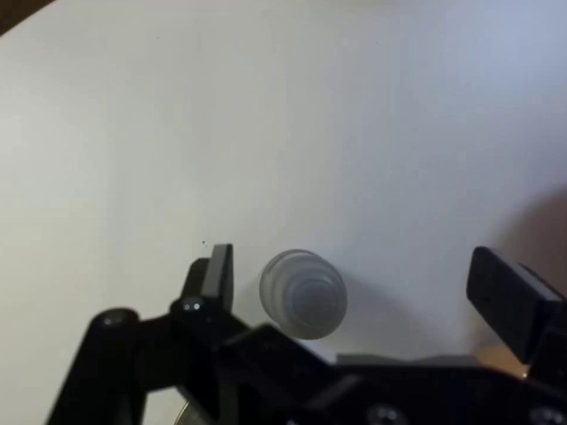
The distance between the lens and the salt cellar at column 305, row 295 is 19.5 cm.
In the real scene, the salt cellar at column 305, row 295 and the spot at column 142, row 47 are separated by 19.2 cm, point to point.
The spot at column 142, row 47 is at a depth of 27.5 cm.
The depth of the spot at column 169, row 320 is 11.5 cm.
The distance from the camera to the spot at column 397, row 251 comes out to 26.6 cm.
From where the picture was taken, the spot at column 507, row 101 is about 27.7 cm away.
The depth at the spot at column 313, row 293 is 19.5 cm.
